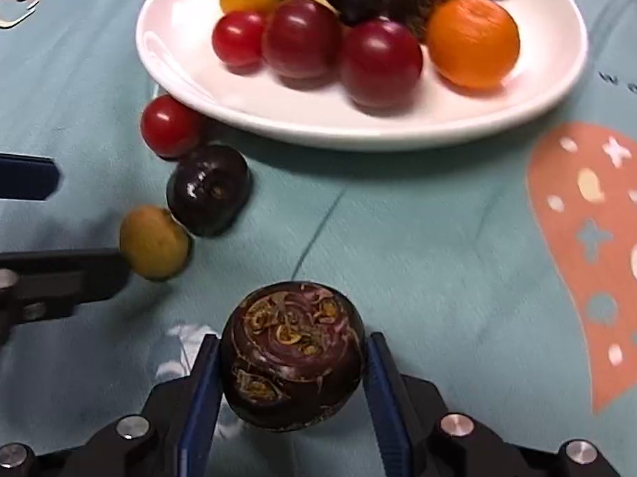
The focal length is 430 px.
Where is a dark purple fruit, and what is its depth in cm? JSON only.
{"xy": [292, 343], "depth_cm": 10.7}
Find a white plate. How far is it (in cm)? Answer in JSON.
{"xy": [176, 20], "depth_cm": 22.7}
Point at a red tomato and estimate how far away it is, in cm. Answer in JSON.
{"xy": [238, 32], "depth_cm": 19.2}
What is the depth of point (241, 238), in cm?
17.1
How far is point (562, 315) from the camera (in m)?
0.14
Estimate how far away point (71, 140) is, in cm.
21.4
